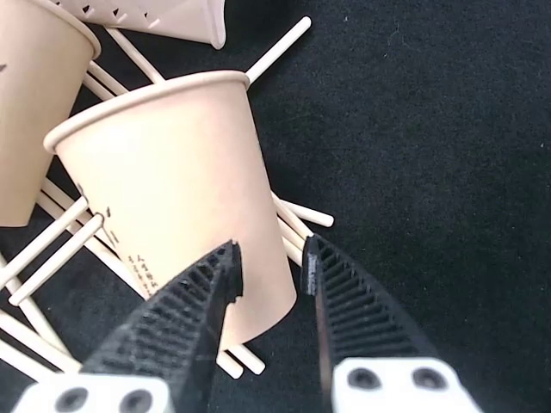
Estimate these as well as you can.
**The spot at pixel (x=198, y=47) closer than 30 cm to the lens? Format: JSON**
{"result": true}

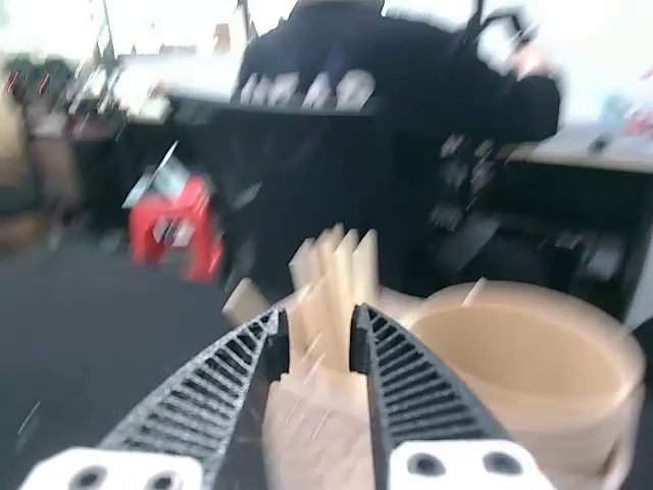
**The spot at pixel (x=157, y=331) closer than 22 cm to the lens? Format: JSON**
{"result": false}

